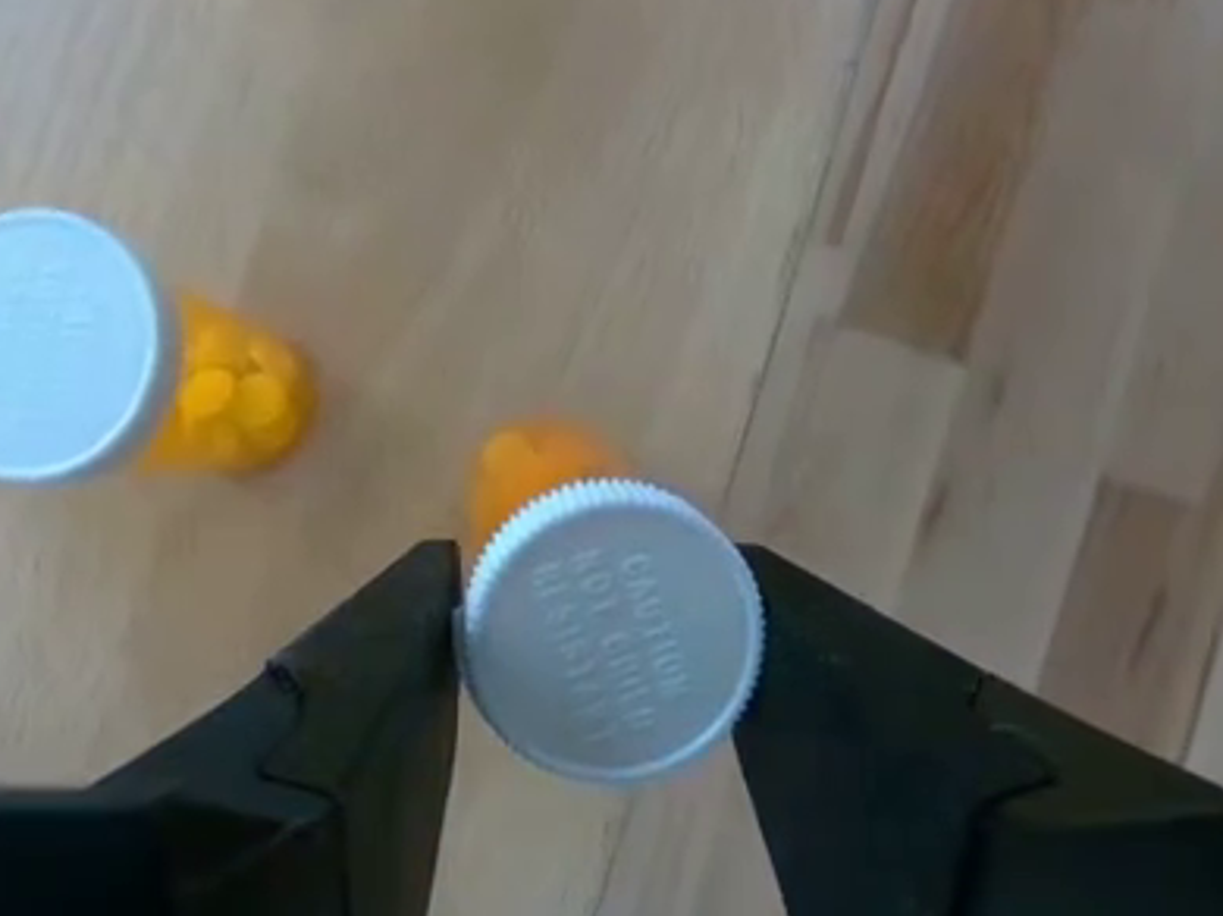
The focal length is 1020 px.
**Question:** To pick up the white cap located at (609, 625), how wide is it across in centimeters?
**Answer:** 2.7

